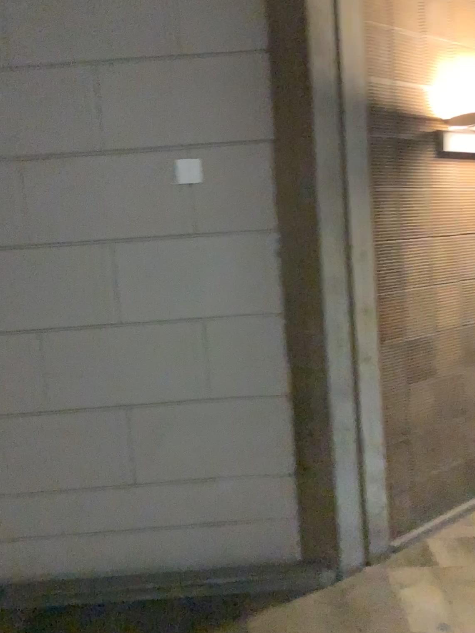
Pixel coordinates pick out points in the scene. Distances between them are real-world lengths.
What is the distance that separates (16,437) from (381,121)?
236 centimetres

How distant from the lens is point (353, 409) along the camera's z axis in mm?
3156

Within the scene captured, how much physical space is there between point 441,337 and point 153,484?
1718mm

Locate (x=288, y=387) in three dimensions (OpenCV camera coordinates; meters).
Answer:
(0.24, 0.34, 3.18)

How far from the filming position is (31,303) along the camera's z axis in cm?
319

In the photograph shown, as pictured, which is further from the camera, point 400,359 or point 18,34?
point 400,359

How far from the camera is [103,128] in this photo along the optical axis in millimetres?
3099

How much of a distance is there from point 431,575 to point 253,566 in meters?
0.84

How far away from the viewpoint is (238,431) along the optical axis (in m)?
3.24

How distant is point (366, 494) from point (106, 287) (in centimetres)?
161

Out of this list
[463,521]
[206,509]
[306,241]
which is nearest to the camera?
[306,241]

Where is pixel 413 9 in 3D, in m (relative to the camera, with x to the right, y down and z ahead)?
(0.90, -1.57, 3.37)

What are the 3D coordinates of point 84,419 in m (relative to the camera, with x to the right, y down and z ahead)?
(-0.74, 0.50, 3.25)

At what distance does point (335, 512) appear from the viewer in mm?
3094

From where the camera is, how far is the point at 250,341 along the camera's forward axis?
3.19 metres

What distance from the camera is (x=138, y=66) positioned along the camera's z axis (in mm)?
3067

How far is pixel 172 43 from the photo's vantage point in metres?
3.05

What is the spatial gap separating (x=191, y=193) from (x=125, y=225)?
342 mm

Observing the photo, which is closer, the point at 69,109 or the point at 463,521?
the point at 69,109

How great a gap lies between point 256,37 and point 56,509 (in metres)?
2.45

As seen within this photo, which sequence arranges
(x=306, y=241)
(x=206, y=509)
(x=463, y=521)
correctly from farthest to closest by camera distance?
(x=463, y=521) → (x=206, y=509) → (x=306, y=241)

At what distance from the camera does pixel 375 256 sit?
324 cm
